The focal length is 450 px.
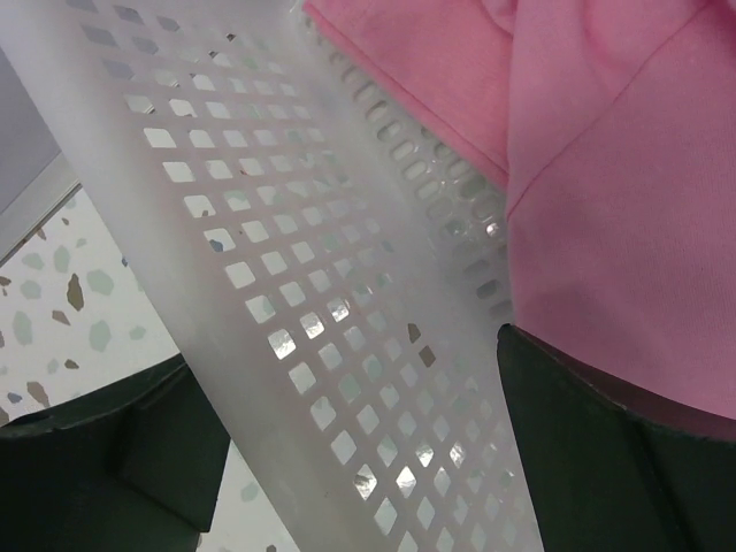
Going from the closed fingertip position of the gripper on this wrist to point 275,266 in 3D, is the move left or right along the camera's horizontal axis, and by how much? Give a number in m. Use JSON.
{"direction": "left", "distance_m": 0.027}

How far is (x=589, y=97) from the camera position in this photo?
0.135 metres

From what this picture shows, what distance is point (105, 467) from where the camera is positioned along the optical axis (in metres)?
0.071

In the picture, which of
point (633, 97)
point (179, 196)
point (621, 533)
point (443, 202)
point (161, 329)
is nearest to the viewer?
point (621, 533)

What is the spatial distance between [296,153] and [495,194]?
0.252ft

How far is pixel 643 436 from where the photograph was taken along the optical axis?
0.070 metres

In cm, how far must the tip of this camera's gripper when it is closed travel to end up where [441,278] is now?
4.8

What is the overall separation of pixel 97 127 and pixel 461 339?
0.448ft

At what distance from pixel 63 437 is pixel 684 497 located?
86 mm

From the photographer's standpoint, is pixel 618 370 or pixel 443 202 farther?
pixel 443 202

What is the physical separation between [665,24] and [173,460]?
0.168 meters

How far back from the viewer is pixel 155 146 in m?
0.115

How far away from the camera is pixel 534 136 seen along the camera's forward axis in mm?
143

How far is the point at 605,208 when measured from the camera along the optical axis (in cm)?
14.0

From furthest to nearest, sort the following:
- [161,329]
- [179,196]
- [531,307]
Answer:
1. [161,329]
2. [531,307]
3. [179,196]

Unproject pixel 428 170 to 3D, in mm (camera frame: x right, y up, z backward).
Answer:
(20, 45, -180)

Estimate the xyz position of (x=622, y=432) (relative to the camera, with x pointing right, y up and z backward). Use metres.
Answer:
(0.042, -0.025, -0.076)

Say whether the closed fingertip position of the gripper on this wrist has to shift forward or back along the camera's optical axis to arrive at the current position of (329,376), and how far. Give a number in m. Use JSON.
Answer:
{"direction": "back", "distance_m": 0.032}

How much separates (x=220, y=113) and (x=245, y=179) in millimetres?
24

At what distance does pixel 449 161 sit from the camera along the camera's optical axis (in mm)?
178

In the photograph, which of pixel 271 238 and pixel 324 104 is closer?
pixel 271 238

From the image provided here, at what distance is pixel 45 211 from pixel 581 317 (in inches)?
10.77

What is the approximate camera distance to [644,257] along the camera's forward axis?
0.139m

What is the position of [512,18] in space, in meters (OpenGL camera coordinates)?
(0.044, 0.086, -0.146)

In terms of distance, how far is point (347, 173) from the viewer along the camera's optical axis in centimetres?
17.6

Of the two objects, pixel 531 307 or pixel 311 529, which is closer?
pixel 311 529

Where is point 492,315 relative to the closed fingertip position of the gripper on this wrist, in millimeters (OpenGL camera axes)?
(48, 5, -34)
